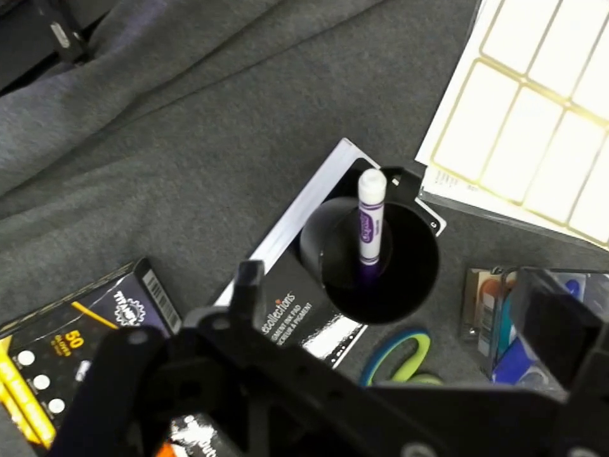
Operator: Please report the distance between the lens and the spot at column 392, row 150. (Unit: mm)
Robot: approx. 430 mm
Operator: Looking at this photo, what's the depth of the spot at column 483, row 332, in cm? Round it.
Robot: approx. 41 cm
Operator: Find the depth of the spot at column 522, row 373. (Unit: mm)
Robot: approx. 376 mm
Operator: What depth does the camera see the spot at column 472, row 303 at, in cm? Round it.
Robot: approx. 44 cm
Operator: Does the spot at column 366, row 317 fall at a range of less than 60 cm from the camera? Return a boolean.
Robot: true
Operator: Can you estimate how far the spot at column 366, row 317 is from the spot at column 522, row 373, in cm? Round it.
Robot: approx. 16 cm
